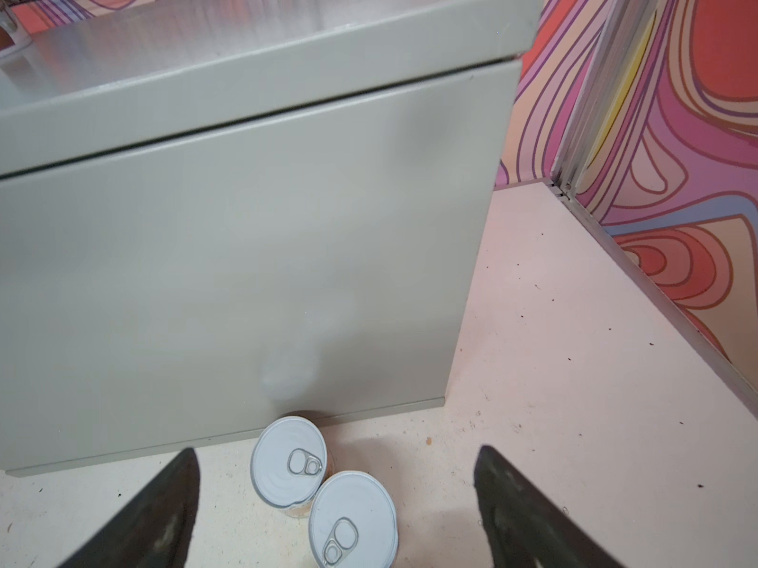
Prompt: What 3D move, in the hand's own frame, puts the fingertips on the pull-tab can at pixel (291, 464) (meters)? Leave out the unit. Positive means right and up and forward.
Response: -0.035, -0.191, 0.135

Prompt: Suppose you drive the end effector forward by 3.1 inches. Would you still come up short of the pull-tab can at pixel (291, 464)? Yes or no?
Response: Yes

